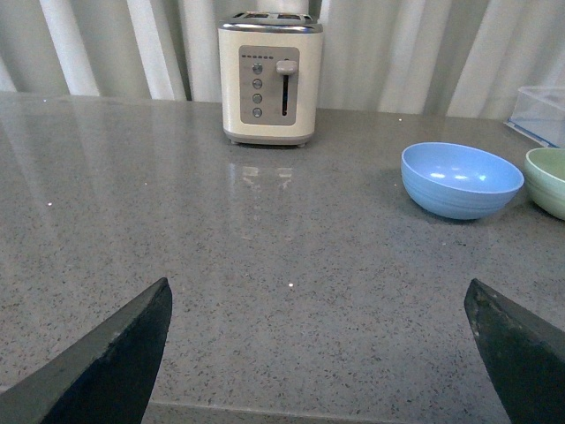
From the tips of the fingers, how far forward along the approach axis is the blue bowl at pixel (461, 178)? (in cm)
about 34.9 centimetres
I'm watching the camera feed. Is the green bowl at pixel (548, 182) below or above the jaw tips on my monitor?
above
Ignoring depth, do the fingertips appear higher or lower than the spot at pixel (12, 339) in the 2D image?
higher
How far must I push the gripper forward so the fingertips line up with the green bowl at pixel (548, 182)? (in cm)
about 29.0 centimetres
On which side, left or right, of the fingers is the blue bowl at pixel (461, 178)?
right
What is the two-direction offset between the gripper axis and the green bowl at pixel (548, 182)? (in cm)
right: 29.8 centimetres / down: 9.7 centimetres
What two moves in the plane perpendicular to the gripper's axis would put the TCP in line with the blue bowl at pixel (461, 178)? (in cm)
right: 22.8 centimetres / down: 11.8 centimetres
